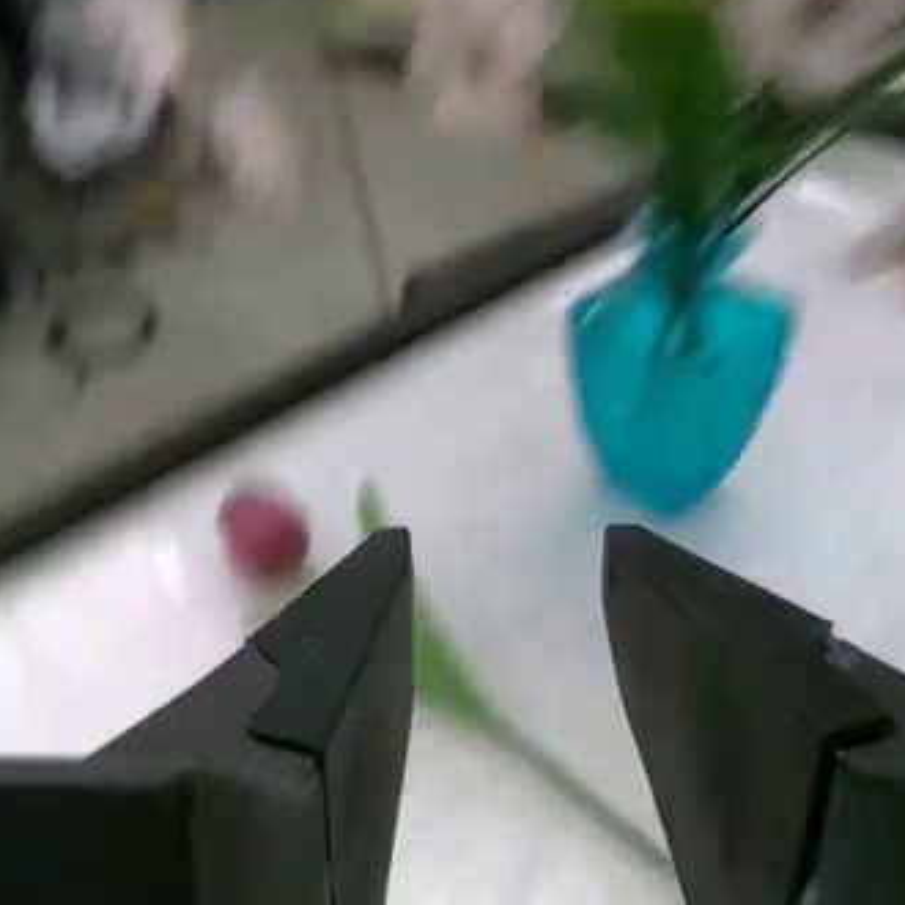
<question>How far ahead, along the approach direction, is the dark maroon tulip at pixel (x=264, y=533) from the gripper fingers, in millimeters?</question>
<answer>Around 232 millimeters.</answer>
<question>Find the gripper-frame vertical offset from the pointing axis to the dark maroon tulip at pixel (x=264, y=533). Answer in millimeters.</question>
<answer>114 millimeters down.</answer>
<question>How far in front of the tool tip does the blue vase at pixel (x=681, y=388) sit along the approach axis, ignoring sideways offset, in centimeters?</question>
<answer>Around 23.8 centimeters.</answer>
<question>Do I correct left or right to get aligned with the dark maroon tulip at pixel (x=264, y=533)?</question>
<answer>Left.</answer>
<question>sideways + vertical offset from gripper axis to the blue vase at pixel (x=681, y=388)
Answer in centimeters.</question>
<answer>9.3 centimeters to the right, 5.3 centimeters down.</answer>
